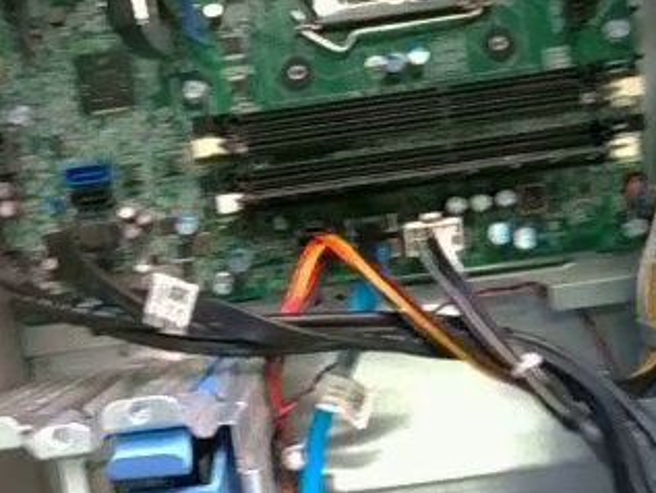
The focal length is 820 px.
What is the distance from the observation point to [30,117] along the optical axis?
31.0 centimetres

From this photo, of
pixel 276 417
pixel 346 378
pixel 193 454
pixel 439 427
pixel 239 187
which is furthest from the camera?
pixel 439 427

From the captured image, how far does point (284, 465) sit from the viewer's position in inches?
9.98

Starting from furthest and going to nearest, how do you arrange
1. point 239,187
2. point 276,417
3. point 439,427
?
point 439,427 > point 239,187 > point 276,417

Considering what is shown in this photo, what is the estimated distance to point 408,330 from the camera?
0.265m

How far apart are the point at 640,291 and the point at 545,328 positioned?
0.040m

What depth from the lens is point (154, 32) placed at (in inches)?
10.26

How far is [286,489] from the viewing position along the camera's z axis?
0.836 ft

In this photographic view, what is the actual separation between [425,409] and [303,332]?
0.348ft

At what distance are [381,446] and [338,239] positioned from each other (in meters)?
0.098

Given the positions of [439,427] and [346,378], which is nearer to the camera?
[346,378]

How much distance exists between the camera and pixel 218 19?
30.6cm

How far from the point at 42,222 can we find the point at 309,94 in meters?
0.112

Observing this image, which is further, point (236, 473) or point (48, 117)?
point (48, 117)

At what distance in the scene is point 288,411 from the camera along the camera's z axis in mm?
270

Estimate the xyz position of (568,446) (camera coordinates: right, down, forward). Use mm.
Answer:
(98, 82, 331)

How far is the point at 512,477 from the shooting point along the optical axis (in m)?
0.331

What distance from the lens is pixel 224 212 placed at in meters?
0.288

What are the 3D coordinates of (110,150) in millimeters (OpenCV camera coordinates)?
(-82, -36, 310)

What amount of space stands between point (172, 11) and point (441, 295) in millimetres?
131

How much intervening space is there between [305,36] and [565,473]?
0.660ft

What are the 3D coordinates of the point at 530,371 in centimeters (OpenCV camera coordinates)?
(6.3, 3.9, 25.6)

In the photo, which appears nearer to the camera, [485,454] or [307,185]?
[307,185]
